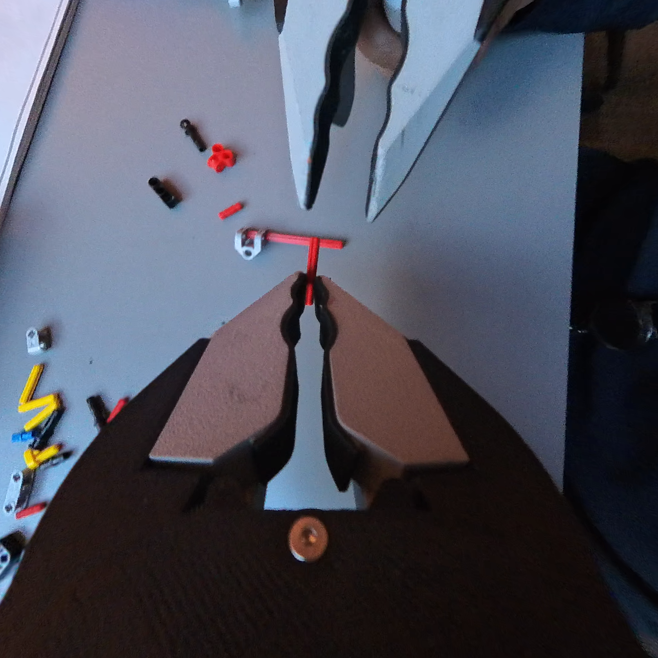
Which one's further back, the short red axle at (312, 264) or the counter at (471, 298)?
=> the counter
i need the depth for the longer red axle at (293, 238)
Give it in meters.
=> 0.196 m
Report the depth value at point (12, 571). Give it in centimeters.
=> 18.5 cm
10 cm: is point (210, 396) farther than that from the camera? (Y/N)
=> N
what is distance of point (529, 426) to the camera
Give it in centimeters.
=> 18.3 cm
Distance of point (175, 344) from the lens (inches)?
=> 7.8 in
